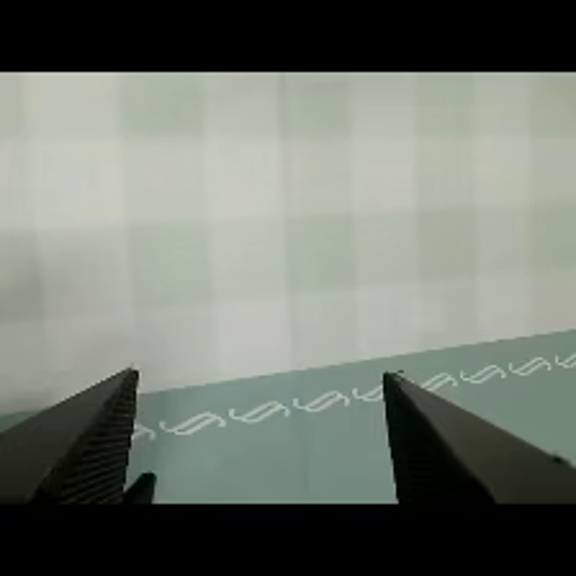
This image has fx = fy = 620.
Estimate the camera's range to the spot at pixel 52,96.
=> Seen from the camera, the spot at pixel 52,96 lies at a depth of 26.6 cm.
Estimate the camera's range to the spot at pixel 16,181.
=> Seen from the camera, the spot at pixel 16,181 lies at a depth of 26.4 cm.
Estimate the camera's range to the spot at pixel 186,317.
=> Seen from the camera, the spot at pixel 186,317 lies at a depth of 29.5 cm.
